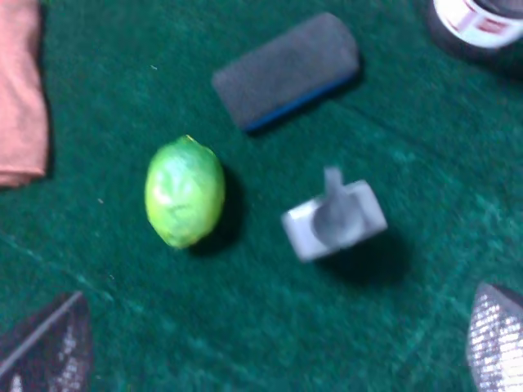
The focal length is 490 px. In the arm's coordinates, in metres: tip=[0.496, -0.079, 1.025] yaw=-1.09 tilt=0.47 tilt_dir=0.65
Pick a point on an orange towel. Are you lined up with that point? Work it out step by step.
Orange towel: at (24, 130)
Where the gripper would land: (294, 258)
Offset right in the image ≈ -0.234 m
Offset up in the image ≈ 0.112 m
Image right, in the arm's axes = (cos(yaw), sin(yaw)) = (cos(-1.09), sin(-1.09)) = (0.462, -0.887)
Image up, in the arm's axes = (-sin(yaw), cos(yaw)) = (0.887, 0.462)
Move = offset right · image right + offset up · image up = -0.234 · (0.462, -0.887) + 0.112 · (0.887, 0.462) = (-0.009, 0.259) m
Goal = tip + move = (0.496, -0.079) + (-0.009, 0.259) = (0.487, 0.180) m
Length of the move = √((-0.009)² + 0.259²) = 0.259 m
Lined up (within 0.02 m)? 0.259 ≥ 0.02, so no
